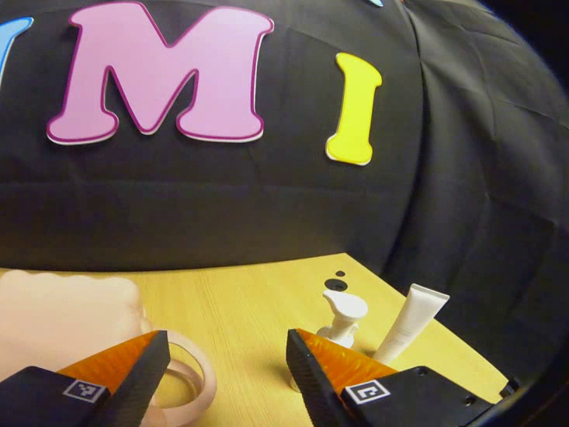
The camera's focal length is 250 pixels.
Please report the distance between the lens and the spot at (38, 204). Use mm. approximately 282 mm
What's the distance to the spot at (135, 174) from the camera position in mm? approximately 358 mm
Tell me if the spot at (272, 115) is nearer to the camera than 1100 mm. yes
am i right that the spot at (279, 258) is further from camera than the spot at (37, 177) yes
Could you estimate how far the spot at (197, 212) is from the camera in mm? approximately 457 mm
